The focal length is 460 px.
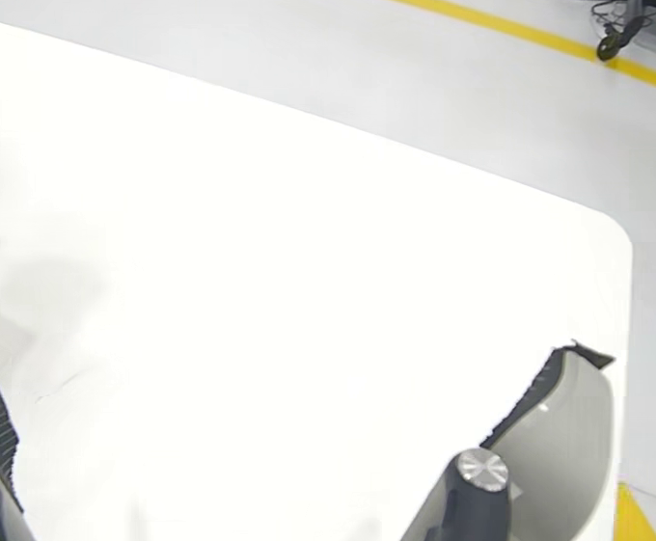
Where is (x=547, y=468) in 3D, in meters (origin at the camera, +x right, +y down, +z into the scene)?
(0.037, 0.033, 0.080)

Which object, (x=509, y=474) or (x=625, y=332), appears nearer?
(x=509, y=474)

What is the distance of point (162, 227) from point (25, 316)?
11.7 centimetres

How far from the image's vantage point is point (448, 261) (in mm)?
371

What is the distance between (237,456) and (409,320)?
0.152 meters

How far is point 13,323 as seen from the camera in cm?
28.0

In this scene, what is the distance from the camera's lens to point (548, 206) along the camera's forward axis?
41.9 centimetres

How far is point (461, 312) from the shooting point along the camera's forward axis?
35.0 centimetres

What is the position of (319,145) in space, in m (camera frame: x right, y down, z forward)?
(-0.010, -0.106, 0.412)

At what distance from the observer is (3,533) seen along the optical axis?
63 mm

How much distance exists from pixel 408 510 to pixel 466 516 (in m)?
0.228

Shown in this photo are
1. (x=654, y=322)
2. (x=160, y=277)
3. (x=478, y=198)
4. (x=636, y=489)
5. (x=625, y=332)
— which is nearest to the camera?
(x=160, y=277)

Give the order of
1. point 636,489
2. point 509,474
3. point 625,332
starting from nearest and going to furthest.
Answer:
point 509,474 < point 625,332 < point 636,489

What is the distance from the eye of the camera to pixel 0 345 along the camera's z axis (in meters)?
0.271

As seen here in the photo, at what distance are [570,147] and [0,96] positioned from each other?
4.897 feet

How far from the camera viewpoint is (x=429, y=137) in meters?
1.411

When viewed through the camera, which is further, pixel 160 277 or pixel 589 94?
pixel 589 94

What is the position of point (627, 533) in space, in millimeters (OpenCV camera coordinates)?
(580, 504, 904)

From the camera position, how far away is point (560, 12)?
1.921 m

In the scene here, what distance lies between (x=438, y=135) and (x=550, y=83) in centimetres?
50.3

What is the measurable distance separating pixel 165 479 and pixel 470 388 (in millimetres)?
207

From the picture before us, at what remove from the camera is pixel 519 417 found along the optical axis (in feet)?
0.282

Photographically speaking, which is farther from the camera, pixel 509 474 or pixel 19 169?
pixel 19 169
